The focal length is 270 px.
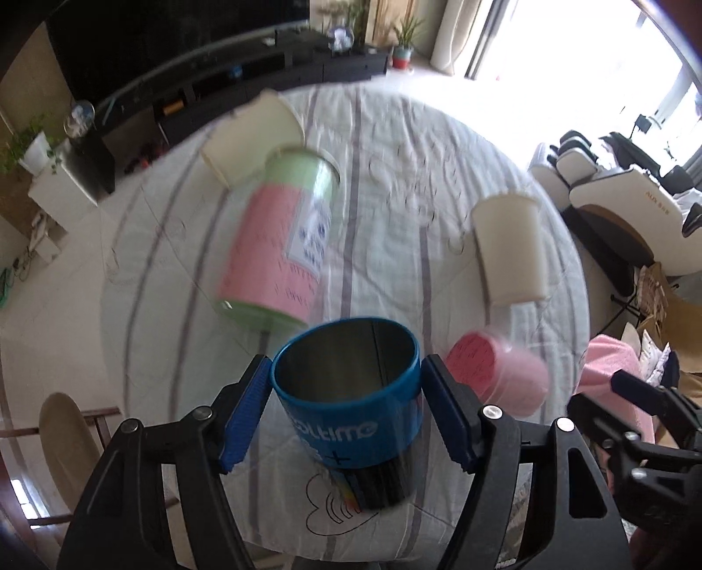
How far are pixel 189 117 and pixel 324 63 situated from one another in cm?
86.6

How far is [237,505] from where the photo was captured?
0.481 feet

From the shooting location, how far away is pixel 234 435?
0.070 metres

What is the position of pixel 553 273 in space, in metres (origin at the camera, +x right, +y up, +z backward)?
(0.235, 0.017, -0.239)

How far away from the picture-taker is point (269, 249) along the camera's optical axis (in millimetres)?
156

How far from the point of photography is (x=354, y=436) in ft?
0.303

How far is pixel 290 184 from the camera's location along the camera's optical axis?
0.176 m

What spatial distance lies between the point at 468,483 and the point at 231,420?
0.206m

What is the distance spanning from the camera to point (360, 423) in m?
0.090

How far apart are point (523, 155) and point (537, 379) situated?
1941mm

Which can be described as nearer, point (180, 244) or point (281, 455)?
point (281, 455)

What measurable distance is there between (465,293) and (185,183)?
307 millimetres

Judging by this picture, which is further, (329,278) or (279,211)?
(329,278)

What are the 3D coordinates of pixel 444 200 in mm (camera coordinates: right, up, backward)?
(104, 92, -259)

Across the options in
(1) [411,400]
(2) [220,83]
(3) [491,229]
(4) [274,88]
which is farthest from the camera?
(4) [274,88]

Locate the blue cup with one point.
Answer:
[351, 395]

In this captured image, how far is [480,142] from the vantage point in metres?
0.305

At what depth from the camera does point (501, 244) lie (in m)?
0.195
